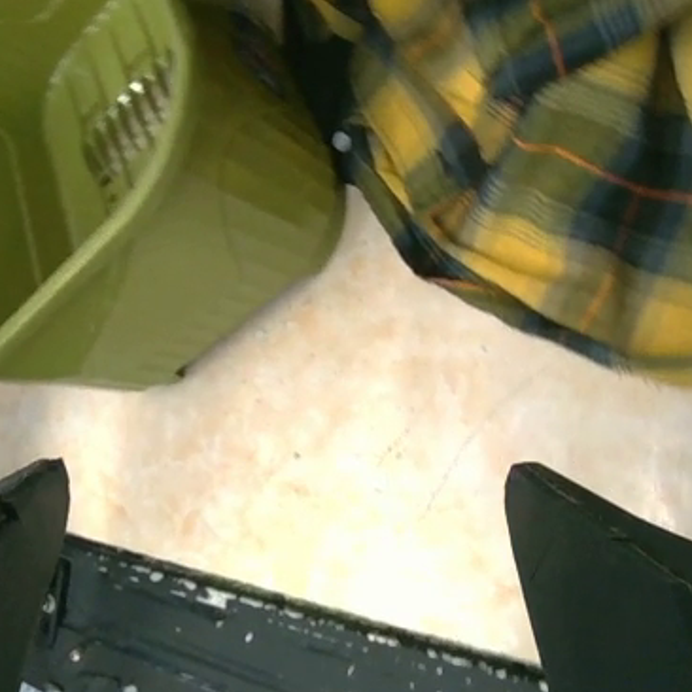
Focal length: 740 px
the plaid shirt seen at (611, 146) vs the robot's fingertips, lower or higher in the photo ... Higher
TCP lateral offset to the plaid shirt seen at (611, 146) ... Right by 0.15 metres
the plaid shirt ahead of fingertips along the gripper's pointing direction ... 0.22 metres
